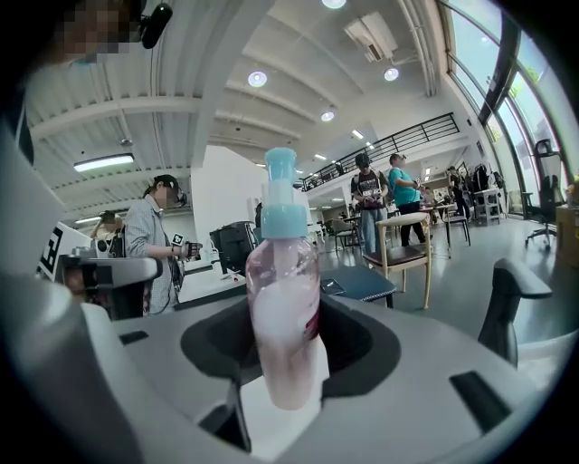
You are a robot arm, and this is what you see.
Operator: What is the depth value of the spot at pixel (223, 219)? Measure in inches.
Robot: 114.8 inches or so.
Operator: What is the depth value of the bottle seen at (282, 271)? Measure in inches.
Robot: 2.8 inches or so.
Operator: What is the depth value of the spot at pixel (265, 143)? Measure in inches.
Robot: 257.1 inches or so.
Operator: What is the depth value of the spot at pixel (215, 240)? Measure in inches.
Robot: 101.1 inches or so.
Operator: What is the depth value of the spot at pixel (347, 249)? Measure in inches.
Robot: 126.7 inches or so.
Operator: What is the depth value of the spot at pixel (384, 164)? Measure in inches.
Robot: 161.8 inches or so.
